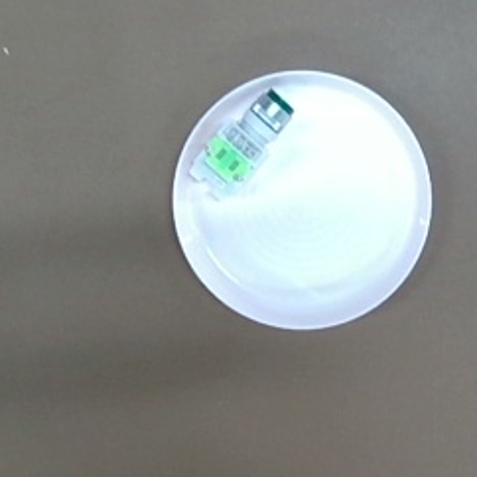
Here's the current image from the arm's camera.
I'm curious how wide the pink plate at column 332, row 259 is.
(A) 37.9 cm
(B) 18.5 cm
B
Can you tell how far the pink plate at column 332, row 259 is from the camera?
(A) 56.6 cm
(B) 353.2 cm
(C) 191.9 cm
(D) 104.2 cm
A
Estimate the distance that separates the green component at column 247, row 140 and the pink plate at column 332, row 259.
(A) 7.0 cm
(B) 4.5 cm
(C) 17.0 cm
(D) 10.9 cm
D
